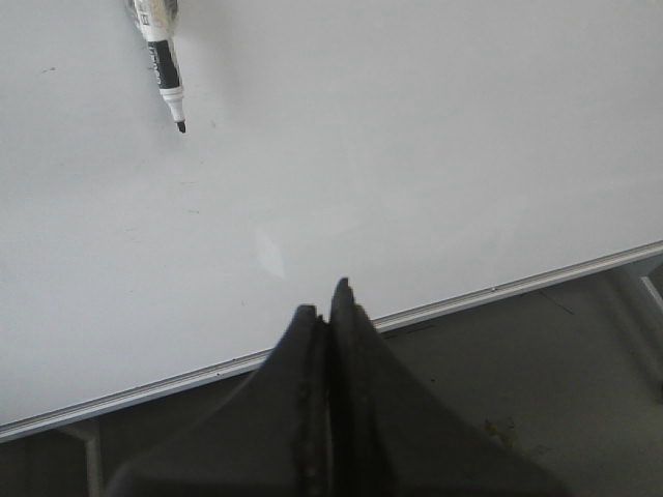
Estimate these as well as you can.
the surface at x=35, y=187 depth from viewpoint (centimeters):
34.9
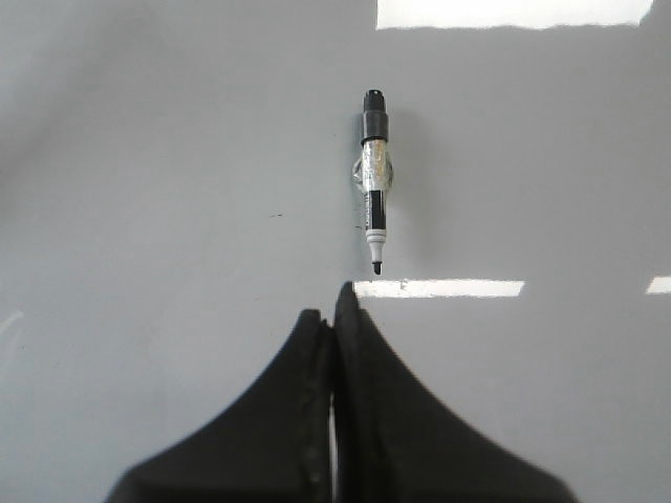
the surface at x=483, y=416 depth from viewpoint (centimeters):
35.3
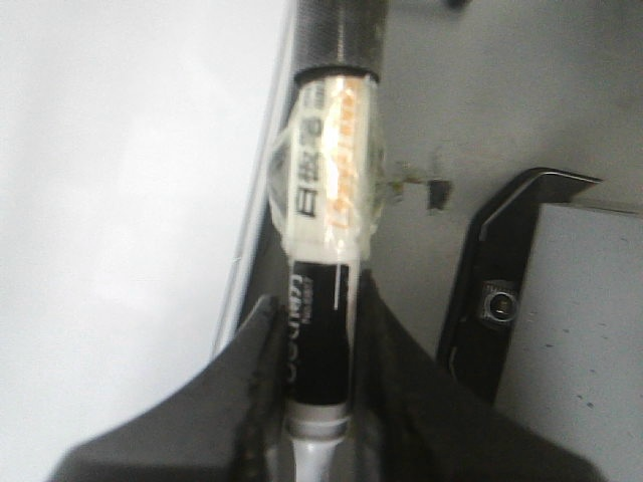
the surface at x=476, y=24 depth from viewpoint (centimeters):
103.1
